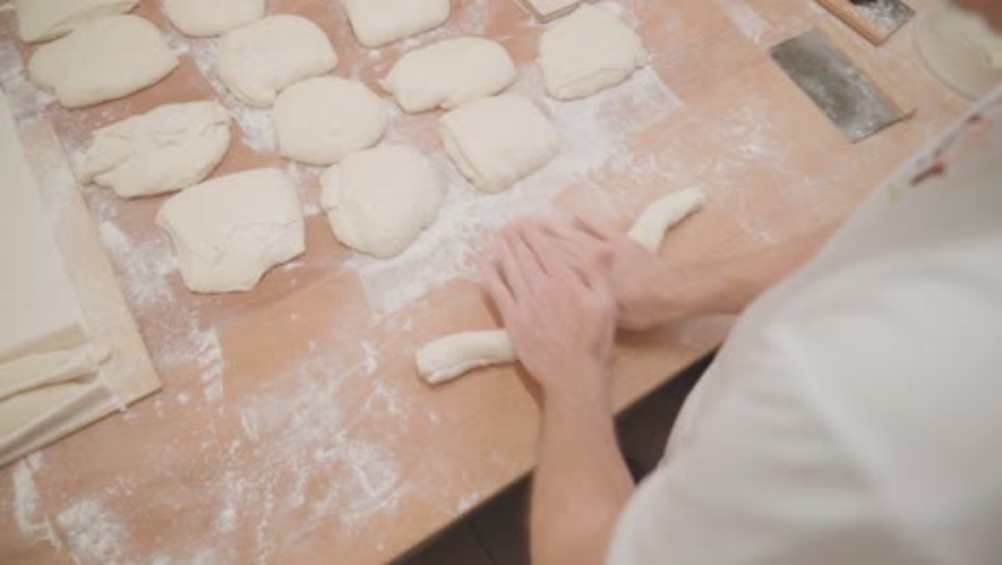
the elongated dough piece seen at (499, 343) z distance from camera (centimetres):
84
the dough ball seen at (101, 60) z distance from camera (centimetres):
96
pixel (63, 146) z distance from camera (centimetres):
93
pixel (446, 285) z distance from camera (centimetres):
90
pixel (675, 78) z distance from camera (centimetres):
105
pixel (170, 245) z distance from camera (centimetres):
89
